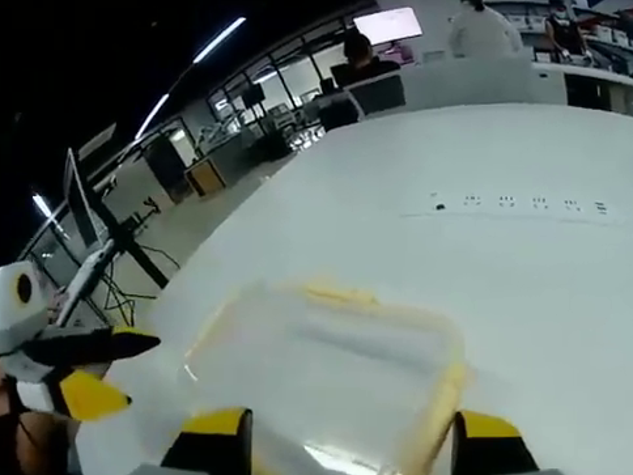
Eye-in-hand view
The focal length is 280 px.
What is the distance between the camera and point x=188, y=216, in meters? about 4.337 meters
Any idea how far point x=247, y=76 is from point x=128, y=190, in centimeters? about 345.3 centimeters
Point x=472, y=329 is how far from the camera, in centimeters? about 17.4 centimeters
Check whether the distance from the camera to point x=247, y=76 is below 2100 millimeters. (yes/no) no
